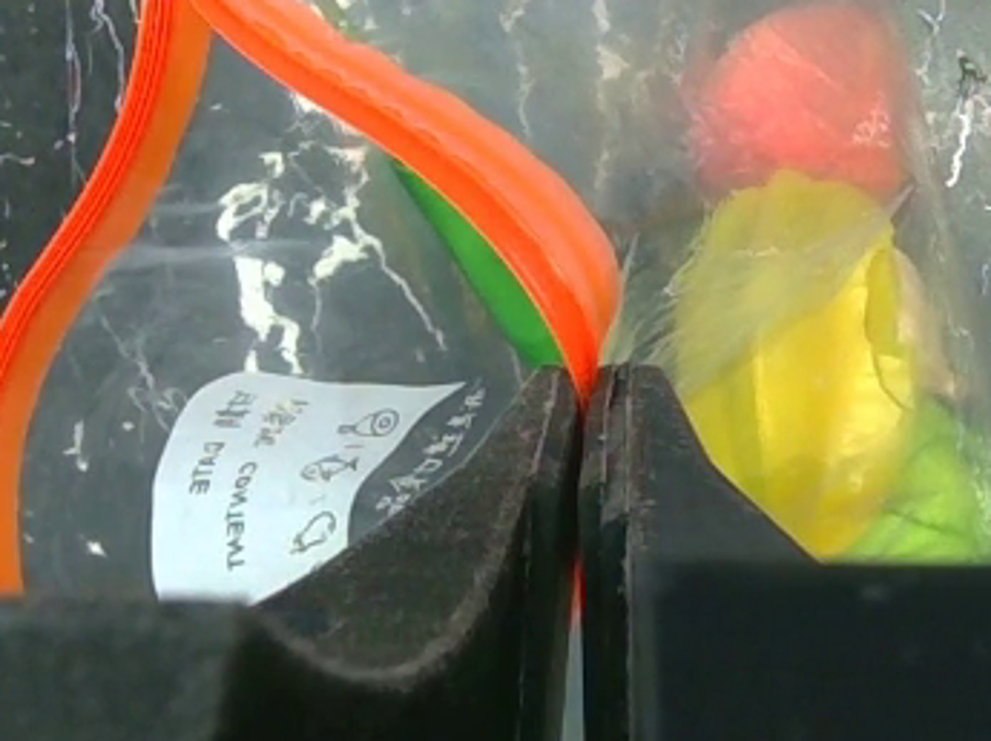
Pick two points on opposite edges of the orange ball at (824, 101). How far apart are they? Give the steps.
Actual size ≈ 6.0 cm
Opposite edges: (699, 98), (900, 104)
Size in pixels = √((900 - 699)² + (104 - 98)²) = 201 px
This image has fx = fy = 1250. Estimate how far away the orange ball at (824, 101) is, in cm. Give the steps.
Distance = focal length × actual size / size in pixels = 1250 × 6.0 / 201 = 37.3 cm
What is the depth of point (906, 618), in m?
0.035
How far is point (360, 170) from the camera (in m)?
0.411
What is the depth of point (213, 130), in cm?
42.0
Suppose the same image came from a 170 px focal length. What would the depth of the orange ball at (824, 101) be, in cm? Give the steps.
Distance = focal length × actual size / size in pixels = 170 × 6.0 / 201 = 5.1 cm
